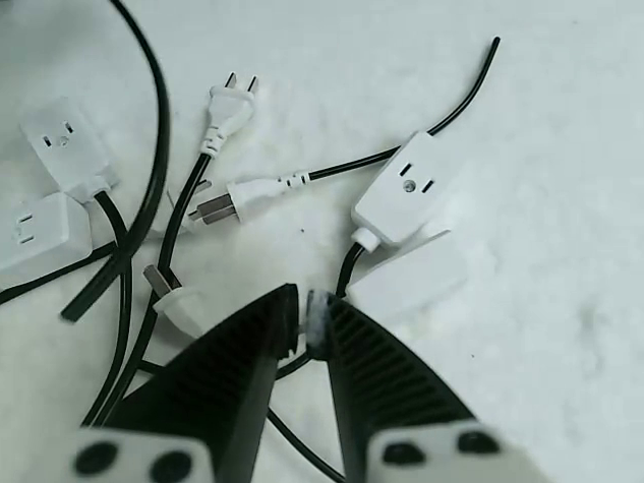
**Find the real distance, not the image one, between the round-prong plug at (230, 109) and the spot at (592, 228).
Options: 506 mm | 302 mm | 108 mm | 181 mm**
181 mm

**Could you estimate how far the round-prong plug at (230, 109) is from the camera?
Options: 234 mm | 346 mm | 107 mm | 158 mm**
234 mm

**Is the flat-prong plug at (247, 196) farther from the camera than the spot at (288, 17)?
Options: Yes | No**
No

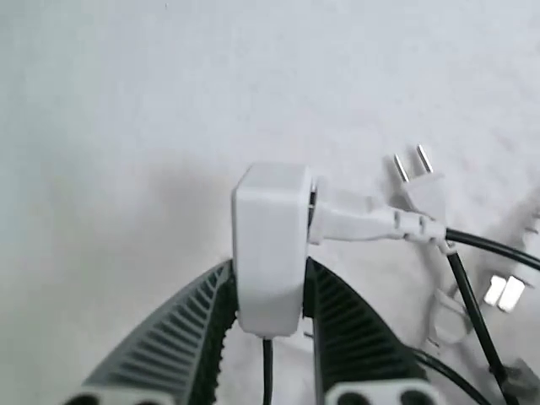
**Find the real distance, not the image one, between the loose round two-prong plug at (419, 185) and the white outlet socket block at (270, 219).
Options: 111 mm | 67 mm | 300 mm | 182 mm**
111 mm

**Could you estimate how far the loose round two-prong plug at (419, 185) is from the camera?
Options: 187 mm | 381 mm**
187 mm

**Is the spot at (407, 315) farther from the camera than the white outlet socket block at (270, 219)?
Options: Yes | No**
Yes

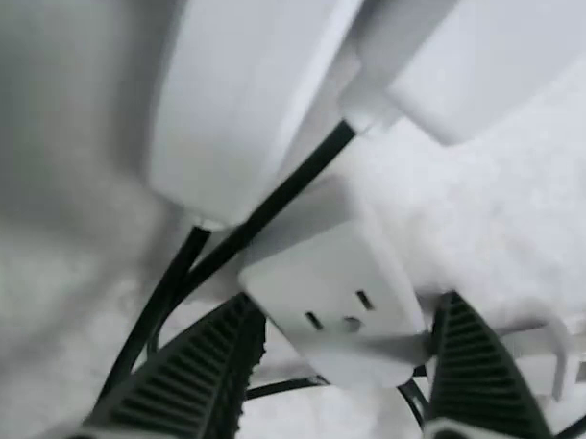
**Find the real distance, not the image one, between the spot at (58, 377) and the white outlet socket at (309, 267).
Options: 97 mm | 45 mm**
97 mm

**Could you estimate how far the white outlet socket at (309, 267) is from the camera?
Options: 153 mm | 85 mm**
85 mm

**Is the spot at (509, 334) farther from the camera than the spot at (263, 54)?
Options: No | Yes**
Yes

